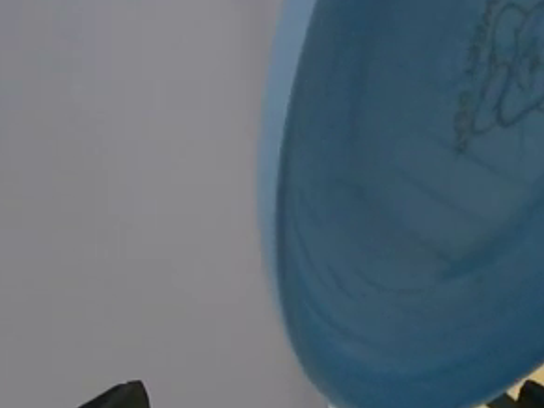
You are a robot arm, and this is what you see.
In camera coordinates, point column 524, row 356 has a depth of 219 mm.
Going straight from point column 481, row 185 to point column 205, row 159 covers 374 mm.
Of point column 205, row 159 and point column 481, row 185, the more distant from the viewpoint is point column 205, row 159.
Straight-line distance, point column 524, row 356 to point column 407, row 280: 62 mm.
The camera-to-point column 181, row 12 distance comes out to 478 mm.
